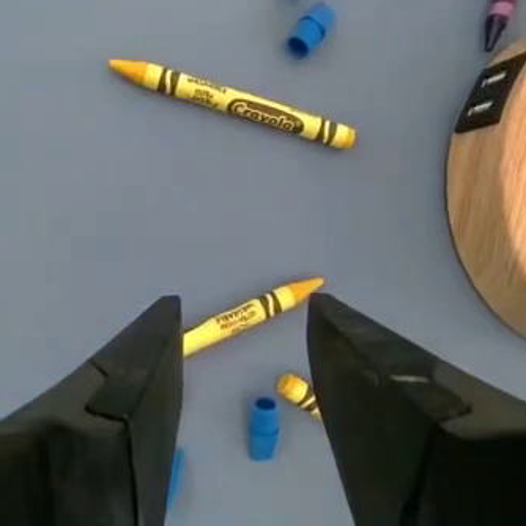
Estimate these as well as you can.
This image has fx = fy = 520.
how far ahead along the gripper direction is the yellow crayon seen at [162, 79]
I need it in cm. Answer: 9.3 centimeters
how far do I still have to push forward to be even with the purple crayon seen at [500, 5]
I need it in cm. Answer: 12.4 centimeters
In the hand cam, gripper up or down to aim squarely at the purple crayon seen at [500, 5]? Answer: Up
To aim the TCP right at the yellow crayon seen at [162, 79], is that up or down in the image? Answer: Up
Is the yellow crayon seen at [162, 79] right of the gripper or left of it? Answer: Left
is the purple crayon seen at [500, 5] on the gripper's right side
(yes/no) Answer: Yes
